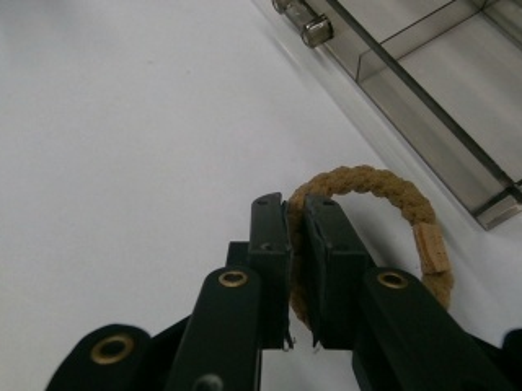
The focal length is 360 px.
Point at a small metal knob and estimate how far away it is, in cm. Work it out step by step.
Pixel: (317, 30)
Endpoints: (302, 38), (329, 25)
Apparent size = √((329 - 302)² + (38 - 25)²) = 30 px
True size ≈ 1.2 cm
Distance from the camera = focal length × true size / apparent size = 360 × 1.2 / 30 = 14.4 cm
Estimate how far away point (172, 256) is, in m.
0.140
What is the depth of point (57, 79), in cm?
18.6
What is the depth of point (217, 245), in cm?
13.9
